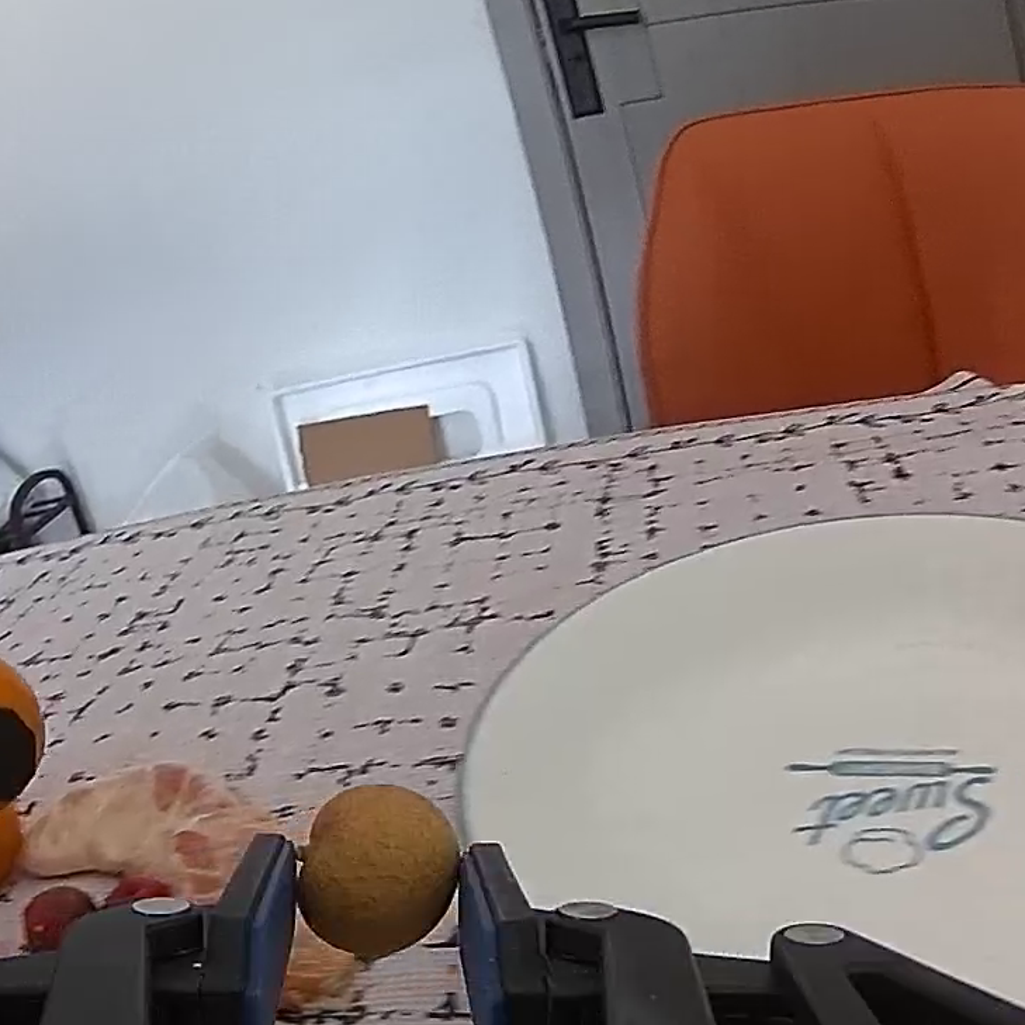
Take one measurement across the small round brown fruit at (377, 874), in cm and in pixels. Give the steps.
True size ≈ 2.2 cm
Edge pixels: (359, 957), (398, 787)
Size in the image = √((398 − 359)² + (957 − 787)²) = 174 px
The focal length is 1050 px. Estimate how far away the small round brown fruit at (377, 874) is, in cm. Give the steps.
Distance from the camera = focal length × true size / size in the image = 1050 × 2.2 / 174 = 13.3 cm
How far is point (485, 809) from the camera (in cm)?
23.0
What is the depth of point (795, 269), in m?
0.70
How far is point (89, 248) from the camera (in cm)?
181.4
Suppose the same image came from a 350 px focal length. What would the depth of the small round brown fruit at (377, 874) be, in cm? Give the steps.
Distance from the camera = focal length × true size / size in the image = 350 × 2.2 / 174 = 4.4 cm
